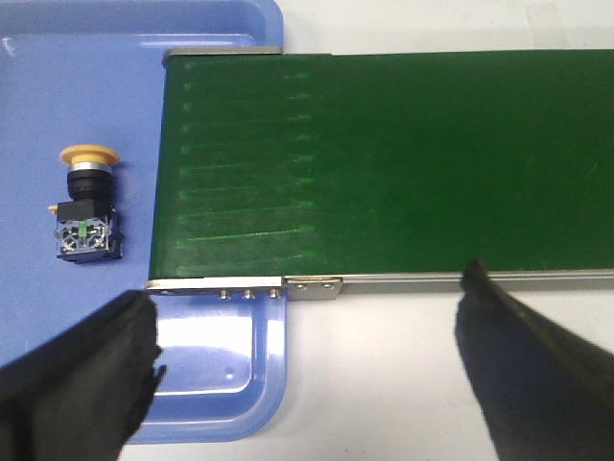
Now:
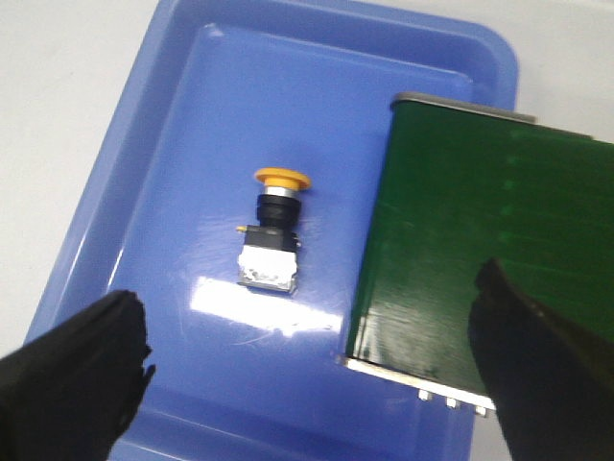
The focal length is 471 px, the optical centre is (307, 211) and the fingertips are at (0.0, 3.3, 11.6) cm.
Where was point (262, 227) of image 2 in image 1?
[73, 202]
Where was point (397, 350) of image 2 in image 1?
[196, 262]
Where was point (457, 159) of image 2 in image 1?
[223, 95]
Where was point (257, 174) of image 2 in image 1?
[61, 156]
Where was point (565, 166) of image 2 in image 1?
[312, 80]
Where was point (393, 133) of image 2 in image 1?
[168, 85]
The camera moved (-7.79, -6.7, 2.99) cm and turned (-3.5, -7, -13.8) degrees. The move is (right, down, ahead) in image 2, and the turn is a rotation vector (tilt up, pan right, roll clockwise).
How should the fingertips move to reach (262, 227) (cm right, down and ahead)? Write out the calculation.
In image 1: (73, 202)
Lens distortion: small
With the camera's turn undone = (73, 202) rotated by (3.5, 7, 13.8) degrees = (151, 128)
Shift in x = 151 - 262 = -111 px
Pixels from centre = 151 - 307 = -156 px
Depth = (focal length × move right - pixels from centre × move ahead) / shift = (471 × (-7.79) - (-156) × 2.99) / (-111) = (-3669.09 - (-466.44)) / (-111) = -3202.65 / (-111) = 28.9 cm
Right of the camera = (x - centre x) × depth / focal length = (262 - 307) × 28.9 / 471 = -2.8 cm
Down from the camera = (y - centre y) × depth / focal length = (227 - 211) × 28.9 / 471 = 1.0 cm
Offset = (right, down, depth) - fingertips = (-2.8, 1.0, 28.9) - (0.0, 3.3, 11.6) = (-2.8, -2.3, 17.3) cm
Between the fingers? no
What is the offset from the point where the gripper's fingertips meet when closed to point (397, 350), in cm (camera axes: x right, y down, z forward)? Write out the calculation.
In image 1: (196, 262)
Lens distortion: small
With the camera's turn undone = (196, 262) rotated by (3.5, 7, 13.8) degrees = (250, 212)
Shift in x = 250 - 397 = -147 px
Pixels from centre = 250 - 307 = -57 px
Depth = (focal length × move right - pixels from centre × move ahead) / shift = (471 × (-7.79) - (-57) × 2.99) / (-147) = (-3669.09 - (-170.43)) / (-147) = -3498.66 / (-147) = 23.8 cm
Right of the camera = (x - centre x) × depth / focal length = (397 - 307) × 23.8 / 471 = 4.5 cm
Down from the camera = (y - centre y) × depth / focal length = (350 - 211) × 23.8 / 471 = 7.0 cm
Offset = (right, down, depth) - fingertips = (4.5, 7.0, 23.8) - (0.0, 3.3, 11.6) = (4.5, 3.7, 12.2) cm
Between the fingers? no
